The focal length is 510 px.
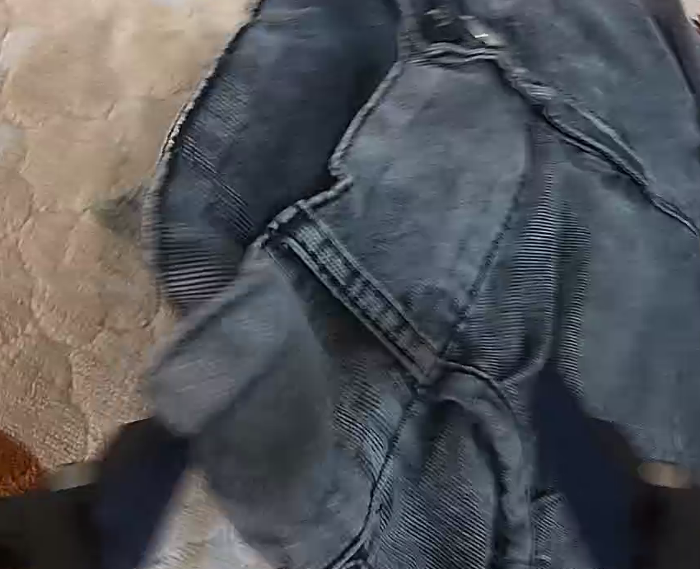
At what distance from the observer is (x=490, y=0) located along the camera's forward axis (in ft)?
0.652

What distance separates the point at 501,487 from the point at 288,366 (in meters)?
0.079

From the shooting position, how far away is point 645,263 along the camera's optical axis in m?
0.211

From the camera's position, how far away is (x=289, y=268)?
13.6 cm

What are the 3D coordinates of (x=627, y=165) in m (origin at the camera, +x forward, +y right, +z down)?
(0.219, 0.139, -0.057)

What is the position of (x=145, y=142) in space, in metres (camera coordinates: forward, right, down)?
(0.132, -0.059, -0.040)

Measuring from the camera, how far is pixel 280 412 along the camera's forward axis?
0.123 metres

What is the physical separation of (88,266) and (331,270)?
0.067 metres

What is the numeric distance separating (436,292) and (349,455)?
0.182 ft

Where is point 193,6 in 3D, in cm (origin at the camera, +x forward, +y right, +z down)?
(14.3, -5.3, -9.1)

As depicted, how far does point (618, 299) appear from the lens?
0.644 ft

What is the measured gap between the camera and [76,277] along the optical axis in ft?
0.394

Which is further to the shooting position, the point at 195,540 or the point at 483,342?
the point at 483,342

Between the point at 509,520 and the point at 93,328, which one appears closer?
the point at 93,328

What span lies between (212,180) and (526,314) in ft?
0.368

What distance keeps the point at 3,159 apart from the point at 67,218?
27 millimetres

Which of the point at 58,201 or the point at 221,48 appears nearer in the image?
the point at 58,201

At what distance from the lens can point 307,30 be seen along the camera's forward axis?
0.515 ft

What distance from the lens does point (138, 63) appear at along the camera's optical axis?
0.134m

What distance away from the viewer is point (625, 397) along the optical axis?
0.634 ft

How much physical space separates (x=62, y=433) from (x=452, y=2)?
212 millimetres
